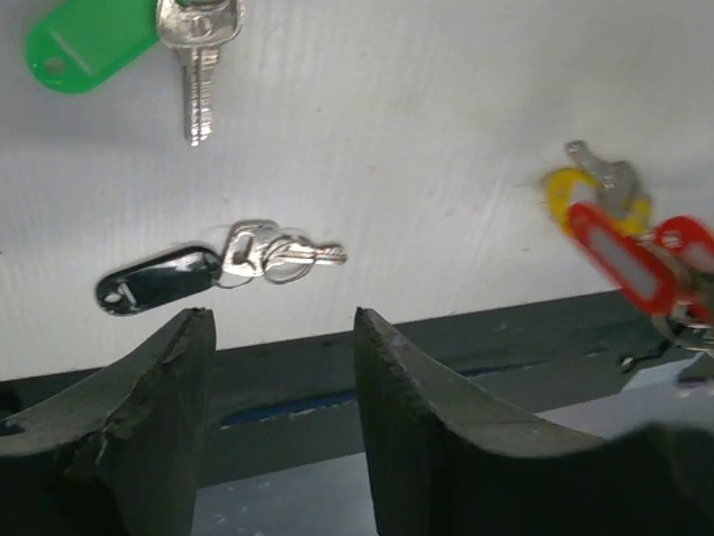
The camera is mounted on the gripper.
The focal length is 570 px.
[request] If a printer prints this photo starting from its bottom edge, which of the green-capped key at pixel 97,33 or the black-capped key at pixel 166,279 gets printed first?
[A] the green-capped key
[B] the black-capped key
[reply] B
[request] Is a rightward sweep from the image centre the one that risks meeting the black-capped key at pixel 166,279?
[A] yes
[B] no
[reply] B
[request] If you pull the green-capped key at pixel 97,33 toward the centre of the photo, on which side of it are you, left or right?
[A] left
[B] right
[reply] B
